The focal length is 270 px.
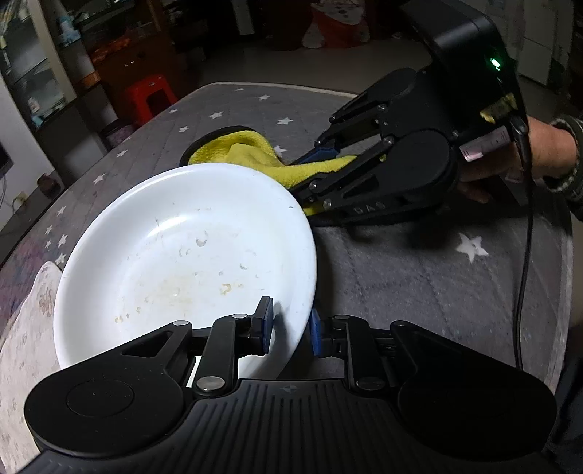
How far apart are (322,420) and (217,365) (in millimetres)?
35

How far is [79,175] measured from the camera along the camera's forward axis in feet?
5.173

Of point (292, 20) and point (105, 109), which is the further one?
point (292, 20)

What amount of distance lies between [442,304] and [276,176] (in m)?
0.163

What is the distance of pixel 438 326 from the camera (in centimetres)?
15.9

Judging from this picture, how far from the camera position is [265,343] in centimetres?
10.3

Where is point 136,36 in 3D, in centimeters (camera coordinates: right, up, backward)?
(-126.9, 167.9, -149.8)

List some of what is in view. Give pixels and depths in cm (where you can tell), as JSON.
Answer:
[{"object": "black cable", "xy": [527, 255]}, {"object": "table", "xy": [418, 276], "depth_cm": 18.5}, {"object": "white bowl", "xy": [190, 255], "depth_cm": 20.7}]

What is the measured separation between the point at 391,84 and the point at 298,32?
3.596 m

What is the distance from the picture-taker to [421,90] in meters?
0.147

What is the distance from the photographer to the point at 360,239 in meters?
0.214

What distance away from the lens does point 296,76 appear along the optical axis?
88.89 inches

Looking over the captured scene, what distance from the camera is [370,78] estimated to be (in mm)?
2039

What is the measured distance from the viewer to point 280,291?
16.0 centimetres

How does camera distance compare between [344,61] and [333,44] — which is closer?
[344,61]

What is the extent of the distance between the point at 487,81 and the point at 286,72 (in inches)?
110.66

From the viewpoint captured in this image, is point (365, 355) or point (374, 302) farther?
point (374, 302)

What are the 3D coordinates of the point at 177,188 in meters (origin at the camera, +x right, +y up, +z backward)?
(-0.099, 0.046, -0.224)
